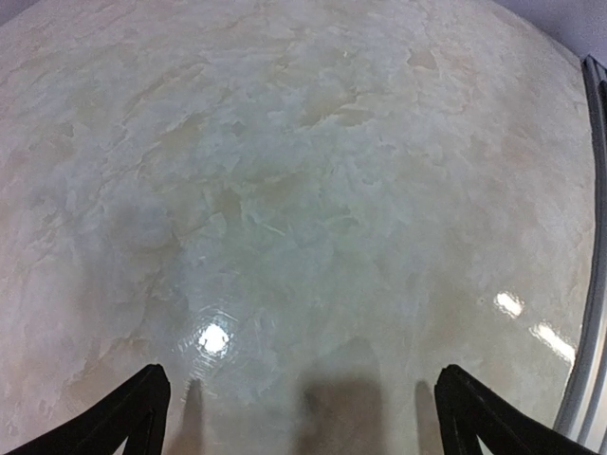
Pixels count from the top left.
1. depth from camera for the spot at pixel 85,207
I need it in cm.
About 15.1 cm
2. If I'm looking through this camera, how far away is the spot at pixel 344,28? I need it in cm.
About 25.1 cm
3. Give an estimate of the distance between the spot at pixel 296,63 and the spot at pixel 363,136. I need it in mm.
About 83 mm
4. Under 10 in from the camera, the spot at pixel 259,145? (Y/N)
Y
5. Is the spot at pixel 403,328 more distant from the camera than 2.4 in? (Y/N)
Y
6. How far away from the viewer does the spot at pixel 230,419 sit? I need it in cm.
About 11.4 cm
